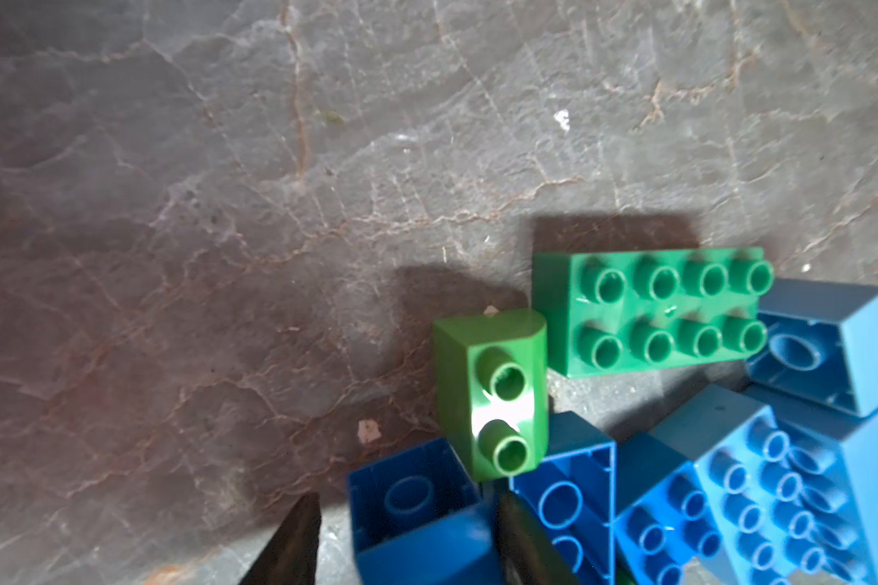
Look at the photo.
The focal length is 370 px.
Q1. Would pushing the green brick seen at x=637, y=310 away from the green lego seen at x=490, y=351 send it rightward in this image?
A1. Yes

Q2. To swap the places of the green brick seen at x=637, y=310 and the green lego seen at x=490, y=351, which way in the image must the green lego seen at x=490, y=351 move, right or left?
A2. Right

Q3. Which way should the dark blue lego seen at x=831, y=358 slide to reach the nearer side edge of the photo, left or right?
A3. Right

